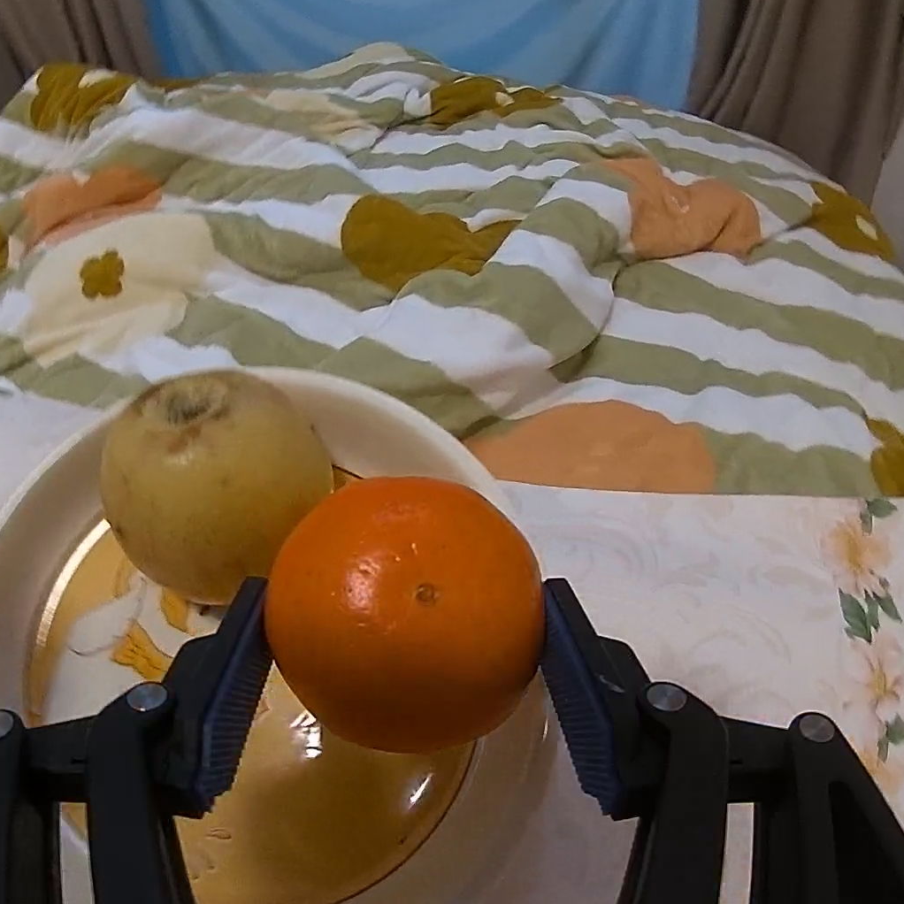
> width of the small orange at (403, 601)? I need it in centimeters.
The width across the small orange at (403, 601) works out to 5.2cm.
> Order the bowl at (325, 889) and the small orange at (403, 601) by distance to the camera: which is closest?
Of the small orange at (403, 601) and the bowl at (325, 889), the one nearer the lens is the small orange.
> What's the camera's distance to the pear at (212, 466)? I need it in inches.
The pear at (212, 466) is at a depth of 5.2in.
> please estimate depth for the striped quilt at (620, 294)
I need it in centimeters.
The z-distance from the camera to the striped quilt at (620, 294) is 52.6cm.
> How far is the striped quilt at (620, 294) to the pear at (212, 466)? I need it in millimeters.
Between the striped quilt at (620, 294) and the pear at (212, 466), the distance is 512mm.
